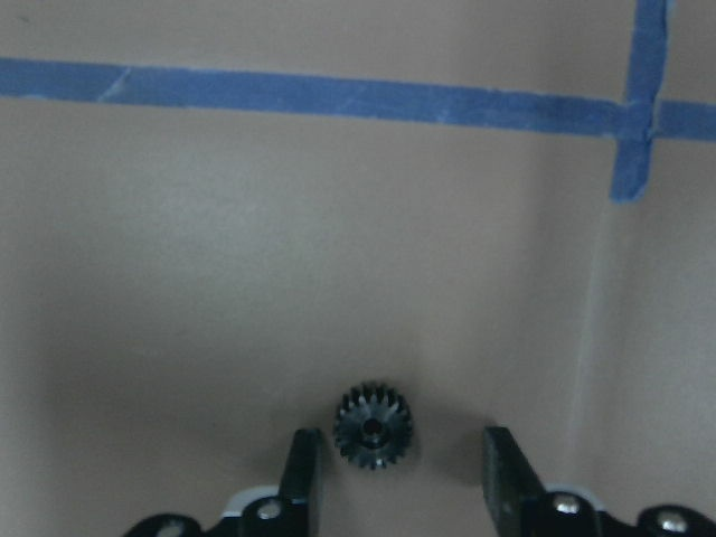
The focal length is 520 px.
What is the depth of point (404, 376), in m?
0.151
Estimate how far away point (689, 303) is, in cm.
14.7
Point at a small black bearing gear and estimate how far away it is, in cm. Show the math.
Position in the image: (374, 420)
Opposite edges: (373, 384), (373, 469)
Apparent size = 469 - 384 = 85 px
Real size ≈ 2.4 cm
Depth = focal length × real size / apparent size = 520 × 2.4 / 85 = 14.7 cm
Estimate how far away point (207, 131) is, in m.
0.140
